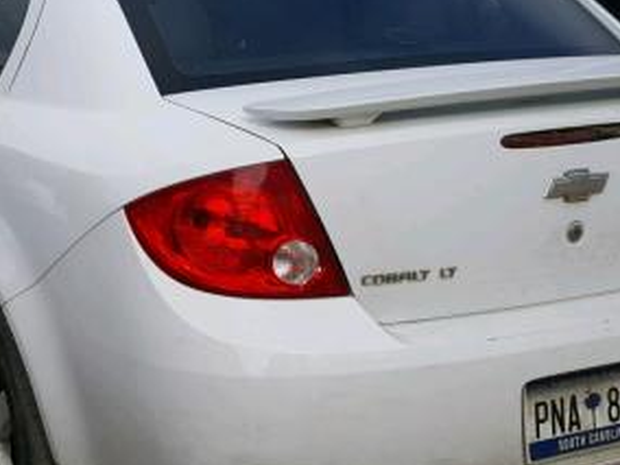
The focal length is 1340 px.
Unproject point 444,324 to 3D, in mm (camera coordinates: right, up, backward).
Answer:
(268, -183, -2706)

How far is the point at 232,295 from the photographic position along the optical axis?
2.59m

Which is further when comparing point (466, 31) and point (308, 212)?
point (466, 31)

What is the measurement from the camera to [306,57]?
3175mm

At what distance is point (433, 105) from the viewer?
107 inches

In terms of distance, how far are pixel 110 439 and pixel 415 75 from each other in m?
1.09

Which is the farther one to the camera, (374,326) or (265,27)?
(265,27)

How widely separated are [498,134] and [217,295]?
26.3 inches

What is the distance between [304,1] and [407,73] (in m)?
0.38

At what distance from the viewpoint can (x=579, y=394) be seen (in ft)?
9.22

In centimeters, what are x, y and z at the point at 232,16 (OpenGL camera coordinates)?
(-19, 52, -323)

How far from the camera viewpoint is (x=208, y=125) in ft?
8.98

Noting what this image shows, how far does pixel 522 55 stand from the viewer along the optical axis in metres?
3.37

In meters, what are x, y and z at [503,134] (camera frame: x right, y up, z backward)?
(0.39, 0.20, -2.74)

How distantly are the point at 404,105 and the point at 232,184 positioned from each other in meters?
0.39

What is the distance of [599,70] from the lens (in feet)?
10.0

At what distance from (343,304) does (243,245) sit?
23cm

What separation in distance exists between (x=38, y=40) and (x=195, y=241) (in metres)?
0.87

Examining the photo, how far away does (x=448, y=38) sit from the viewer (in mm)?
3389

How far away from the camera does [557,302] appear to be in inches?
112
